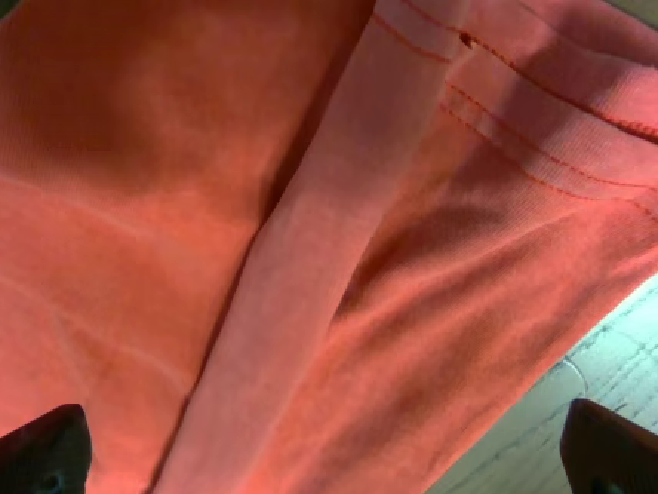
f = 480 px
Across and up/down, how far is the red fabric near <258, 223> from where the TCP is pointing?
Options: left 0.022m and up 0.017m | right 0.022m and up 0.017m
left 0.022m and up 0.017m
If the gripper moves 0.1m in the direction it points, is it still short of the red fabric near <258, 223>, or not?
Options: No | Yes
No
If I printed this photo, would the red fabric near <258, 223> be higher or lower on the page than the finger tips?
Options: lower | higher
higher
